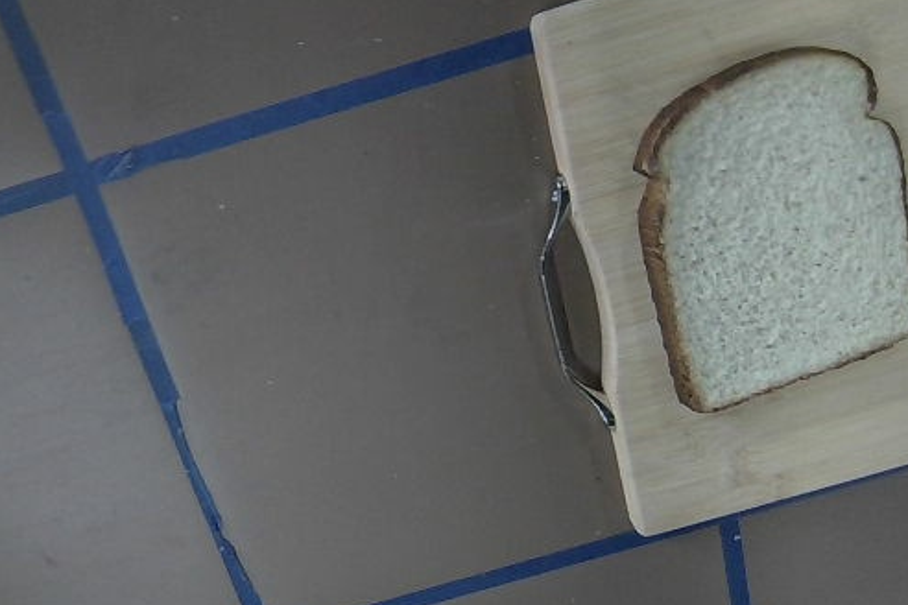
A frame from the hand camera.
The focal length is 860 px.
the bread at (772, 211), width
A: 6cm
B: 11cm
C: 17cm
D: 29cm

B: 11cm

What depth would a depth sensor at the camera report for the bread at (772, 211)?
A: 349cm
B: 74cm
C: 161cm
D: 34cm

D: 34cm

